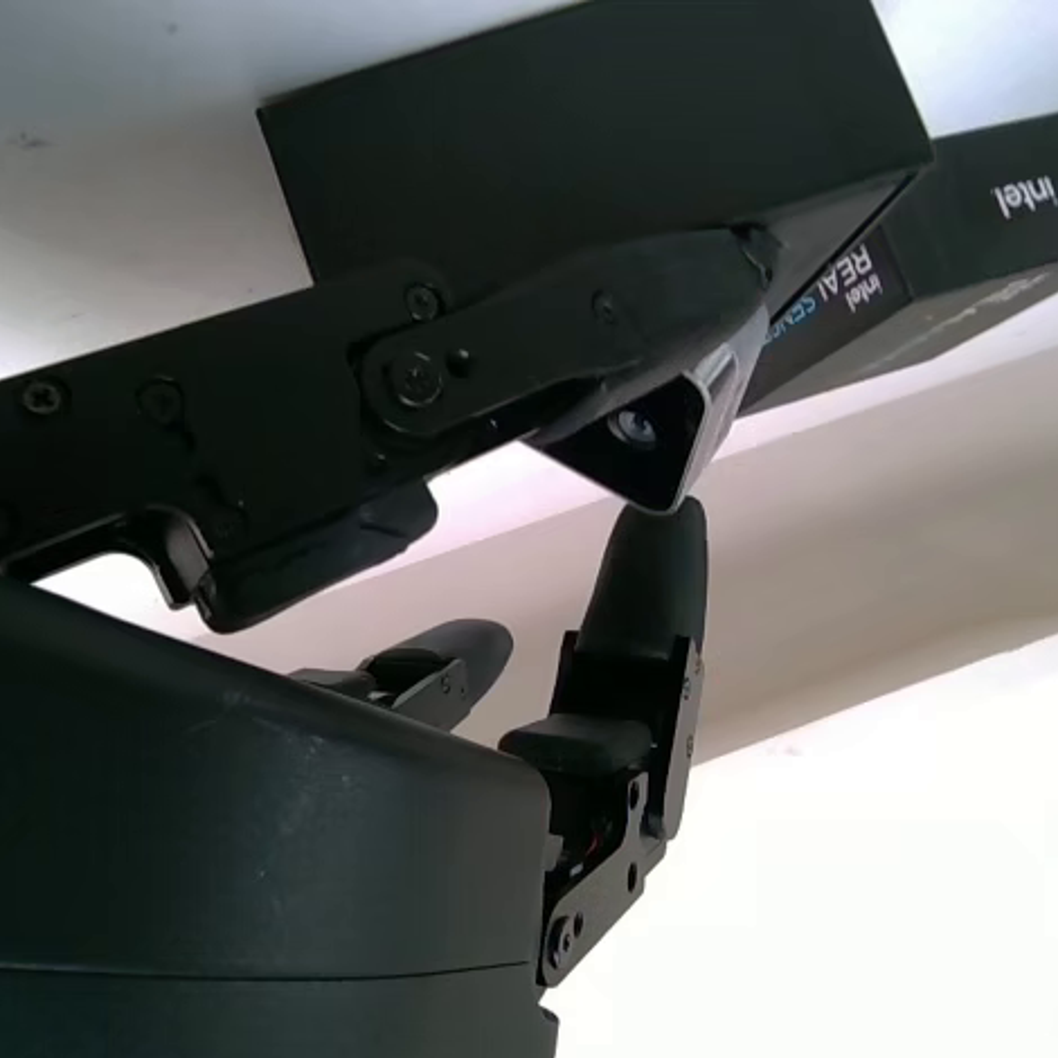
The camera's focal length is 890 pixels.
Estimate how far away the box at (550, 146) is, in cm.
13.3
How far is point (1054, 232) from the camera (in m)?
0.232
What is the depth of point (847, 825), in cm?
98.4
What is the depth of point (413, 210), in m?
0.126
